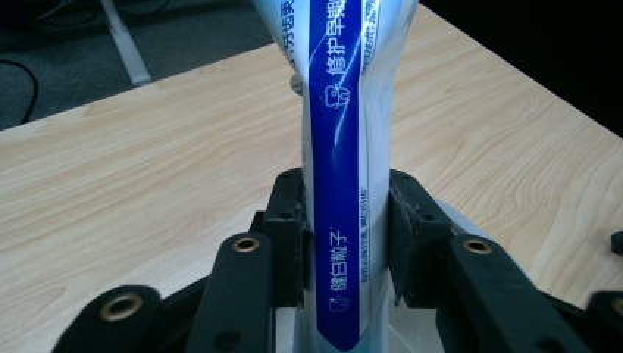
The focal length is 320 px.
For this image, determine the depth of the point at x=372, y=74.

8.3 cm.

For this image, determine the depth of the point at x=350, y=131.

8.1 cm.

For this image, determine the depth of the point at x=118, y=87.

120.5 cm.

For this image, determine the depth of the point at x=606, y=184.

31.1 cm.

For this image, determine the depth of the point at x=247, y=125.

31.5 cm.

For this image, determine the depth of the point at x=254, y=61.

37.0 cm.

